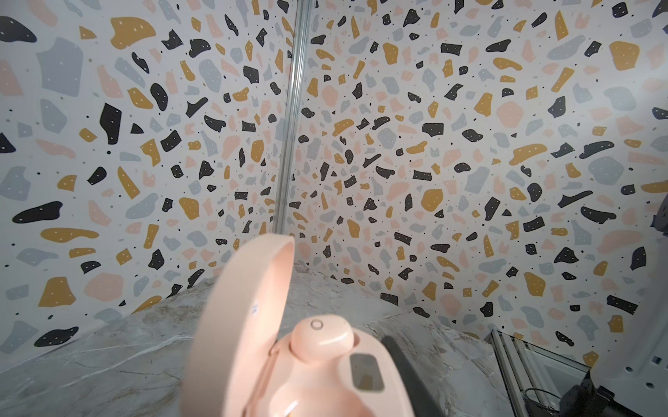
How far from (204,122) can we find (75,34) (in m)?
0.220

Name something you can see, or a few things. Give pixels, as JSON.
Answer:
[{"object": "case", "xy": [325, 390]}]

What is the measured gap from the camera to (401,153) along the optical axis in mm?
695

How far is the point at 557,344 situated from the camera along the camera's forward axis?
0.601m

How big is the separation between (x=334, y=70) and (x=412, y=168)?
1.223ft

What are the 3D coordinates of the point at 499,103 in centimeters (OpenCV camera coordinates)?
(42.7, -27.5, 58.5)

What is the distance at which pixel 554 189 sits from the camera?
56.3cm

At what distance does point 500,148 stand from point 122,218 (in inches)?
33.84

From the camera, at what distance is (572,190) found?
21.59 inches

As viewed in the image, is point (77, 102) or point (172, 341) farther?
point (172, 341)

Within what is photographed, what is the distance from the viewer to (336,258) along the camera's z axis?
2.711 ft

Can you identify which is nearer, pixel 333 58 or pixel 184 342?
pixel 184 342

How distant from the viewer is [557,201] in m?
0.563

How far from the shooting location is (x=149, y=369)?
14.60 inches

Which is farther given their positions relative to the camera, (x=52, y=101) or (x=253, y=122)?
(x=253, y=122)

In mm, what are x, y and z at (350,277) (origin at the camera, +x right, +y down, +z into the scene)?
(72, 187, 815)

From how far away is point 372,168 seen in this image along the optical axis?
73.3 centimetres
